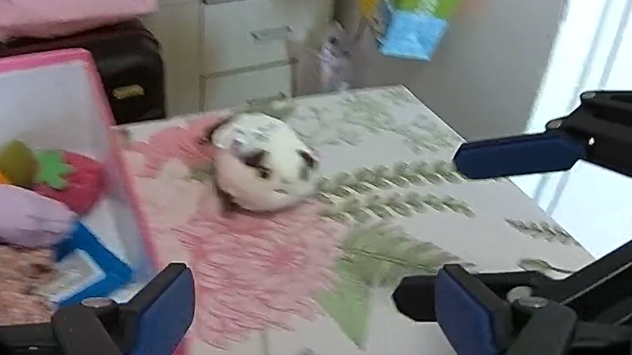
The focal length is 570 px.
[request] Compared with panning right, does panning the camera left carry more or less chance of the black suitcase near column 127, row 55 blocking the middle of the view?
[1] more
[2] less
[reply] [1]
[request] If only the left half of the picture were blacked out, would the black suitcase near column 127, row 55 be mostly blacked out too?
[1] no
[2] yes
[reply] [2]
